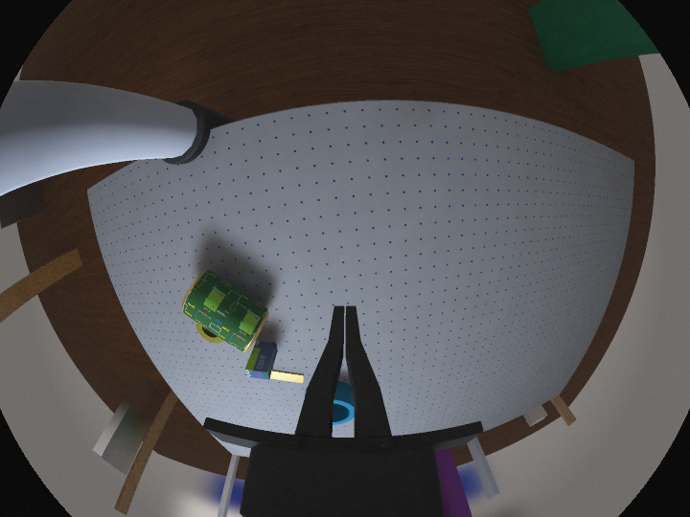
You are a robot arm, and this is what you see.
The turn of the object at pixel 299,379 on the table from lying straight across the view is 8°.
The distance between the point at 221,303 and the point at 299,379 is 8.8 in.
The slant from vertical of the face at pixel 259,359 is 0°.
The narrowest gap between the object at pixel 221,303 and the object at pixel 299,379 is 3.8 in.
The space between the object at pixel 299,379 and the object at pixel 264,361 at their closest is 2.0 in.
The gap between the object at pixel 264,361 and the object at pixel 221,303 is 1.0 in.
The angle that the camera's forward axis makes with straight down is 21°.
